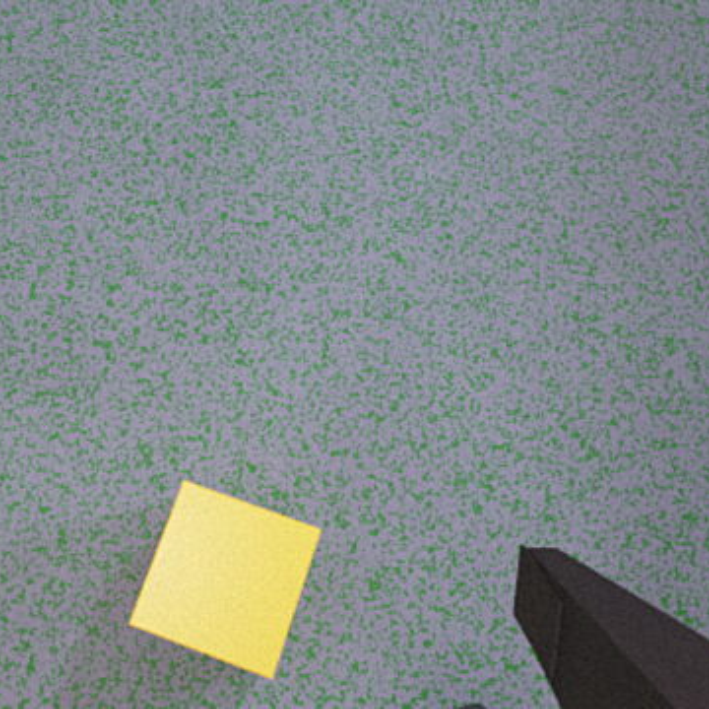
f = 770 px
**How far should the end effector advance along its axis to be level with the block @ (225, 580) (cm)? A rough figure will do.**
13 cm

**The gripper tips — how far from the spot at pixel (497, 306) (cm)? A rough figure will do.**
26 cm

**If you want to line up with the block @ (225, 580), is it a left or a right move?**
left

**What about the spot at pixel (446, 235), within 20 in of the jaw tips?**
yes

